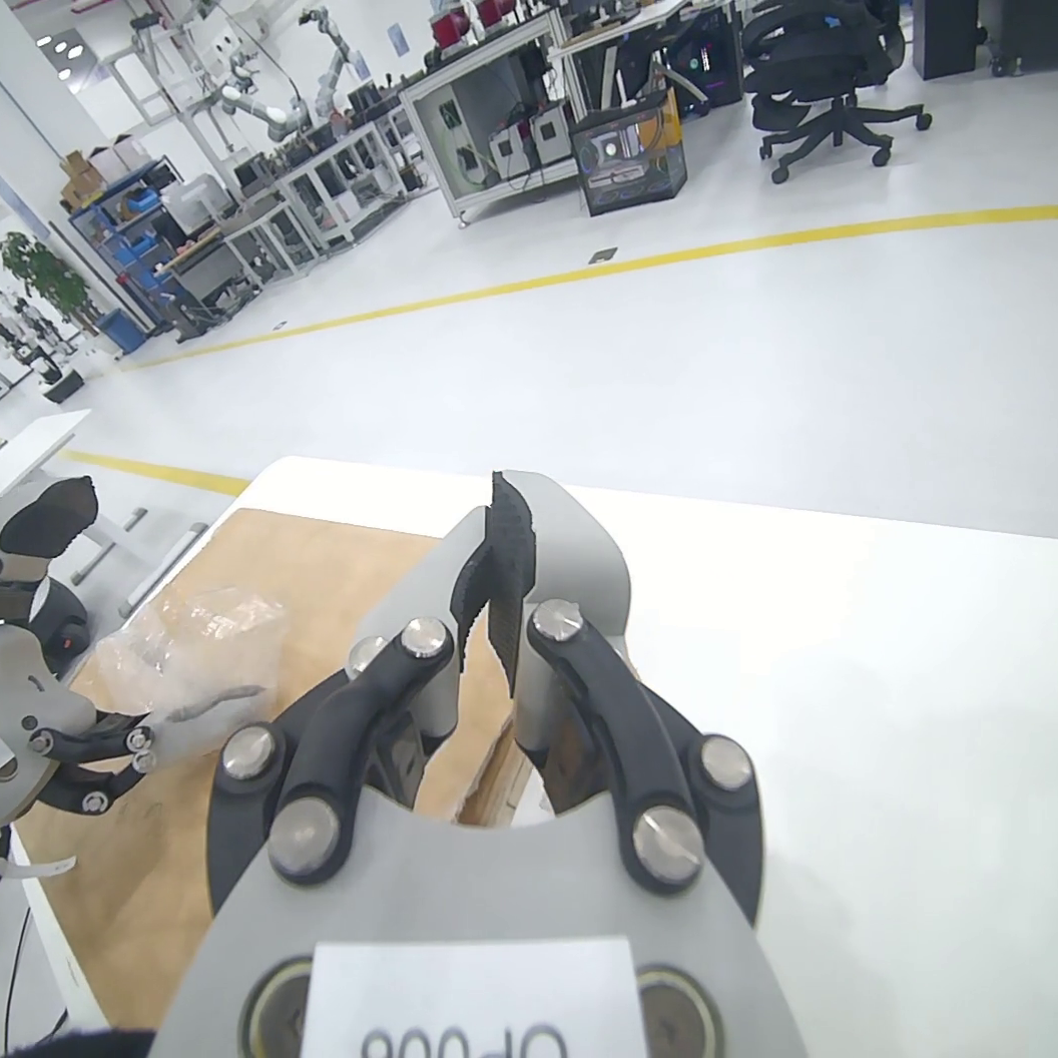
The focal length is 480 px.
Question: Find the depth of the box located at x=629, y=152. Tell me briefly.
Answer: About 2.23m from the camera.

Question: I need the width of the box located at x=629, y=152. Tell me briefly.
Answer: The box located at x=629, y=152: about 0.51m.

